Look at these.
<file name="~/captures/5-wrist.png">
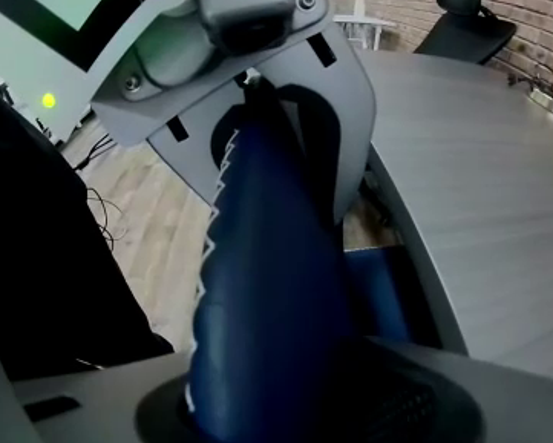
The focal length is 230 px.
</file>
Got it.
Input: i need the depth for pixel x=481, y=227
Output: 4.7 in.
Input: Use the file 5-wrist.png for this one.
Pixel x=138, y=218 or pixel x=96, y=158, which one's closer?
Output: Pixel x=138, y=218.
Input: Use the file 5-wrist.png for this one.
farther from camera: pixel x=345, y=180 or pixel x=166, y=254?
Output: Pixel x=166, y=254.
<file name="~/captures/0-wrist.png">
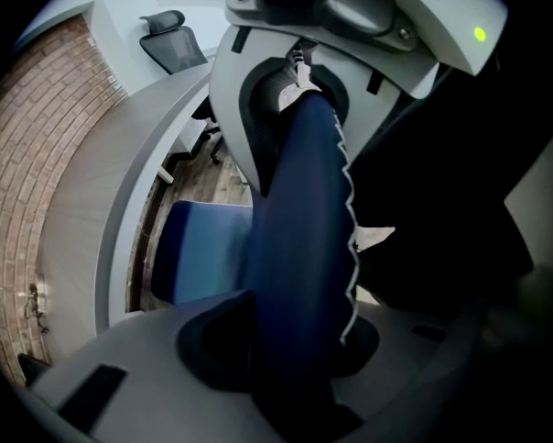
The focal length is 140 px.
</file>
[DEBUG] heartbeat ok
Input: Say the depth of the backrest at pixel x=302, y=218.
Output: 2.4 in.
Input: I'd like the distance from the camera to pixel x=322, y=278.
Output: 2.5 in.
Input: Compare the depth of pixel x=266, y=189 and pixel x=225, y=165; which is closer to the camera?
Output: Pixel x=266, y=189.
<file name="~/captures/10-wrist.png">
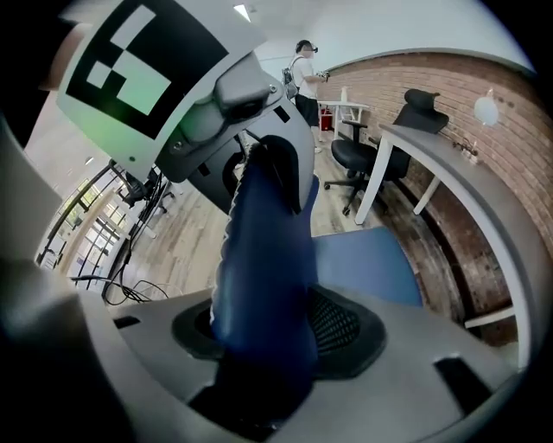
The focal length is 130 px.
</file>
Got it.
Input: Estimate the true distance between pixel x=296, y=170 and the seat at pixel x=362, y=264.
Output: 18.8 in.
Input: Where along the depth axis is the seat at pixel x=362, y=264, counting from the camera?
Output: 16.4 in.
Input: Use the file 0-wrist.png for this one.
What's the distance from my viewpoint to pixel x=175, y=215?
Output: 17.5 in.
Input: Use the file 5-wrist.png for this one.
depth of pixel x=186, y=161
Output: 4.1 in.
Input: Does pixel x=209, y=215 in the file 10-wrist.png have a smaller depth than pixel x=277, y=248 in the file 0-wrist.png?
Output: No.
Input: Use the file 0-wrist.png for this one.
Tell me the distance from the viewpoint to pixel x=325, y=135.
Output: 2.3 in.
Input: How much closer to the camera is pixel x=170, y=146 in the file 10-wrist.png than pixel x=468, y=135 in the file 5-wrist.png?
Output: 5.0 in.
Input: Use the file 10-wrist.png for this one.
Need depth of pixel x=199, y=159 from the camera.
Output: 3.2 in.
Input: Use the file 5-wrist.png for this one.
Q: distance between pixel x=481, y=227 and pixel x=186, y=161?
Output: 7.2 in.
